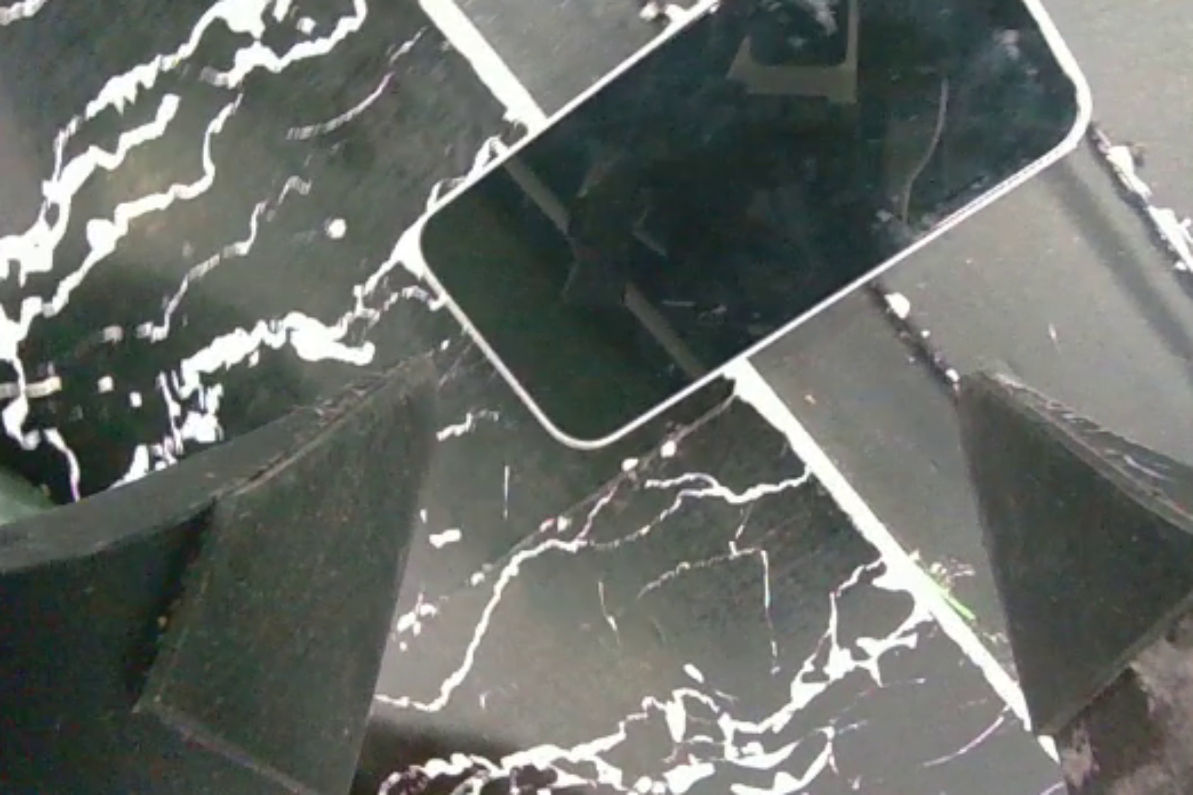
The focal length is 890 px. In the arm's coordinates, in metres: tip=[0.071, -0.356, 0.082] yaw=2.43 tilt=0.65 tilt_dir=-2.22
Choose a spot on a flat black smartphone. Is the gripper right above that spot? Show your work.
Flat black smartphone: pixel (757, 142)
Spot straight below the gripper: (718, 301)
Gap right in the image ≈ 0.008 m
Gap up in the image ≈ 0.037 m
Image right, in the arm's axes = (cos(yaw), sin(yaw)) = (cos(2.43), sin(2.43)) = (-0.757, 0.653)
Image up, in the arm's axes = (-sin(yaw), cos(yaw)) = (-0.653, -0.757)
Move = gap right · image right + gap up · image up = 0.008 · (-0.757, 0.653) + 0.037 · (-0.653, -0.757) = (-0.030, -0.023) m
Target = tip + move = (0.071, -0.356) + (-0.030, -0.023) = (0.041, -0.379) m
Length of the move = √((-0.030)² + (-0.023)²) = 0.038 m
Lined up (within 0.02 m)? 0.038 ≥ 0.02, so no
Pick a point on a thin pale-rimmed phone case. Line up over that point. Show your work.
Thin pale-rimmed phone case: pixel (579, 437)
Spot straight below the gripper: (718, 301)
Gap right in the image ≈ -0.035 m
Gap up in the image ≈ -0.039 m
Image right, in the arm's axes = (cos(yaw), sin(yaw)) = (cos(2.43), sin(2.43)) = (-0.757, 0.653)
Image up, in the arm's axes = (-sin(yaw), cos(yaw)) = (-0.653, -0.757)
Move = gap right · image right + gap up · image up = -0.035 · (-0.757, 0.653) + (-0.039) · (-0.653, -0.757) = (0.052, 0.007) m
Target = tip + move = (0.071, -0.356) + (0.052, 0.007) = (0.123, -0.349) m
Length of the move = √(0.052² + 0.007²) = 0.052 m
Lined up before the move (within 0.02 m)? 0.052 ≥ 0.02, so no
